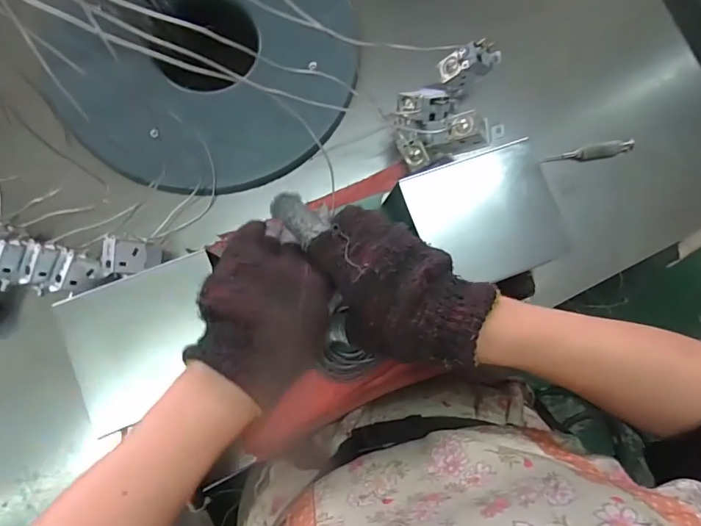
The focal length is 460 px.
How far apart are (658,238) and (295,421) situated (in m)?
0.428

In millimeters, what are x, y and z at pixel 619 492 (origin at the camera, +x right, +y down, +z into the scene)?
(134, 114, 227)

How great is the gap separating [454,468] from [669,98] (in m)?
0.488

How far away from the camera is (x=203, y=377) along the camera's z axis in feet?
1.003

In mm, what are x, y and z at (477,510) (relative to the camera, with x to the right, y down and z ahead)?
(65, 126, 233)

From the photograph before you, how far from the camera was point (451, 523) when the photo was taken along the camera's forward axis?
0.227 meters

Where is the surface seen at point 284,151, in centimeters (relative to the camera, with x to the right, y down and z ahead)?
(-7.0, -11.6, 47.8)

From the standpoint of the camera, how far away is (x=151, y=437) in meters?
0.284

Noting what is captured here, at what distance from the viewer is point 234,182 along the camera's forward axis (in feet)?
1.541

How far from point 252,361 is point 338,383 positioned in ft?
0.518

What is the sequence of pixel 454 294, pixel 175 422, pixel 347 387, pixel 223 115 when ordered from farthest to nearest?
pixel 223 115 → pixel 347 387 → pixel 454 294 → pixel 175 422

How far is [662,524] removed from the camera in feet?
0.679

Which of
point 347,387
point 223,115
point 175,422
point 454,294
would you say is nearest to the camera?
point 175,422

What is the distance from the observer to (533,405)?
0.480 m

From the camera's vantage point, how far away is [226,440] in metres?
0.303

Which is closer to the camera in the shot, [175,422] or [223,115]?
[175,422]

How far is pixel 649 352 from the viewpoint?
318 millimetres

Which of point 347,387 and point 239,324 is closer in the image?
point 239,324

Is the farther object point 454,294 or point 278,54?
point 278,54

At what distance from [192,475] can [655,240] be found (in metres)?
0.498

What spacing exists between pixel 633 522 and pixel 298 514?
193 mm

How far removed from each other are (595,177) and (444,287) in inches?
11.49

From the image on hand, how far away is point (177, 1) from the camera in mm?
455
